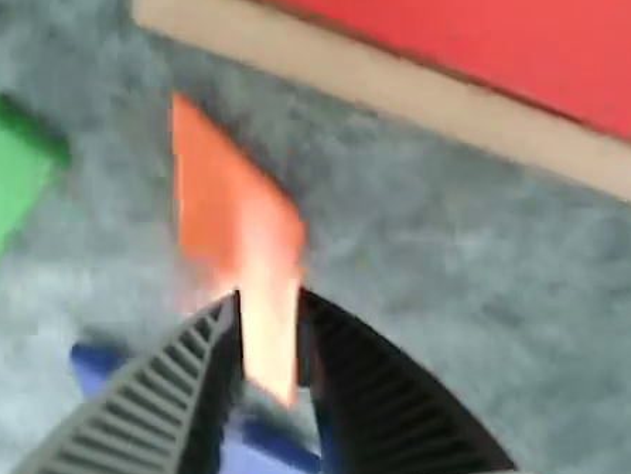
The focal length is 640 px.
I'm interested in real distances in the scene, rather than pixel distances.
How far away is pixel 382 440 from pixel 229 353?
0.117ft

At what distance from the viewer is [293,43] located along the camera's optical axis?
0.112 metres

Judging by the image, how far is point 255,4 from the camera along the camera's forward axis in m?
0.109

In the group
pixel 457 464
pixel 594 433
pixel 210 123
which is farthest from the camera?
pixel 594 433

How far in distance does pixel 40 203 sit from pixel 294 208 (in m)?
0.051

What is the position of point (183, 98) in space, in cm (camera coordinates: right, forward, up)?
(-2.4, 11.7, 2.6)

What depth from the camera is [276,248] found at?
0.427 ft

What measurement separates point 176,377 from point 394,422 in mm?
34

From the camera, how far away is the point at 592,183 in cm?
12.6

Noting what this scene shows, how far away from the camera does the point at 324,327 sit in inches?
4.50

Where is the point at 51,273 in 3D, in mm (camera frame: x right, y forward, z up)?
(-55, 134, -8)

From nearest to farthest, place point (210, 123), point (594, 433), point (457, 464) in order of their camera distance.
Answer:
1. point (457, 464)
2. point (210, 123)
3. point (594, 433)

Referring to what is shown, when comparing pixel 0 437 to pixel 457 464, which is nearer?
pixel 457 464

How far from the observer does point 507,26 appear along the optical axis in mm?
114

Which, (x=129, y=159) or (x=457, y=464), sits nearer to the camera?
(x=457, y=464)

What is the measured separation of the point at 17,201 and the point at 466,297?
92 millimetres

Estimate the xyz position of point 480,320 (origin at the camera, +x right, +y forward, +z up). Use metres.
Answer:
(0.036, 0.141, -0.018)

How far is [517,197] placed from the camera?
12.8 centimetres

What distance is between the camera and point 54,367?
14.6cm

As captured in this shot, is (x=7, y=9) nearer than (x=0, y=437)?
Yes

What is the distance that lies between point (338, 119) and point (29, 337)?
0.083 meters

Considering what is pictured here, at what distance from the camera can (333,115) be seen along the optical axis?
122mm

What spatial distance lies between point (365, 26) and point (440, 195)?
0.121 feet
